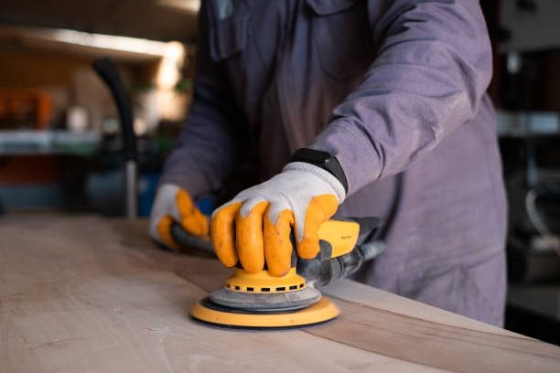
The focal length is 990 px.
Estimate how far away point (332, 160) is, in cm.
104.7
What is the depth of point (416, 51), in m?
1.15
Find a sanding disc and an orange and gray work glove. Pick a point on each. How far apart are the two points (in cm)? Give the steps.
Sanding disc: pixel (263, 319), depth ≈ 99.6 cm
Orange and gray work glove: pixel (276, 218), depth ≈ 97.4 cm
Gap across the image ≈ 10.3 cm
Depth gap = 99.6 - 97.4 = 2.2 cm
Distance = sqrt(gap across the image^2 + depth gap^2) = sqrt(10.3^2 + 2.2^2) = 10.5 cm
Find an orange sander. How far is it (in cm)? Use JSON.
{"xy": [286, 289], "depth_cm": 102.8}
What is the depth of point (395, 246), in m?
1.39
